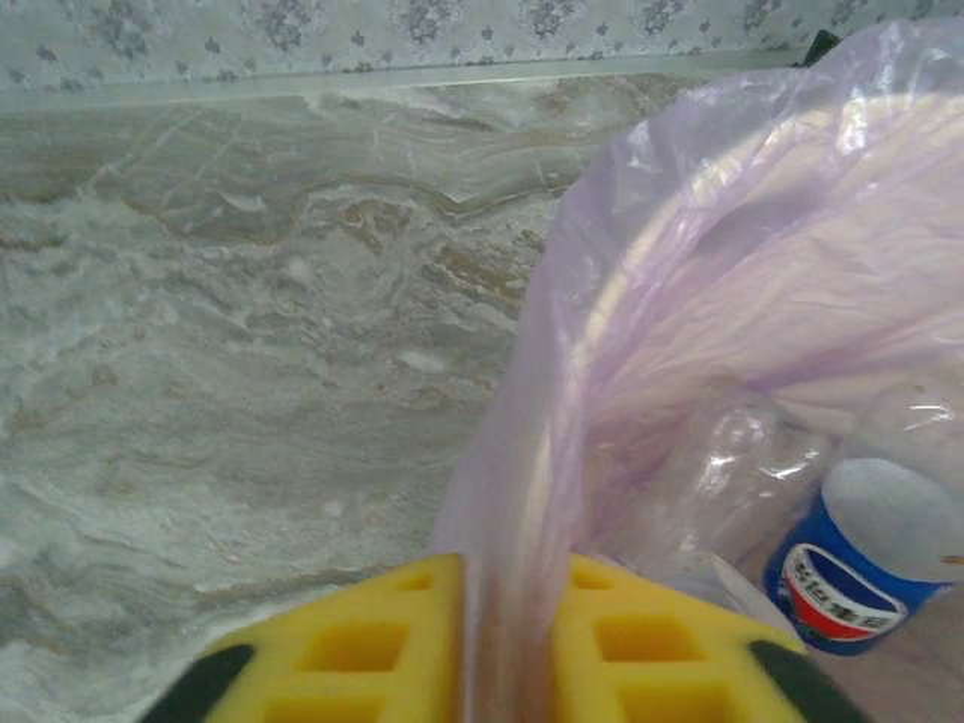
Question: Suppose the arm on whichever side of the frame is closer handles the blue label at <862, 573>. Is that the left-side arm?
Answer: no

Question: If the blue label at <862, 573> were pushed to the left in the image, would it end up nearer the photo's centre?
Answer: yes

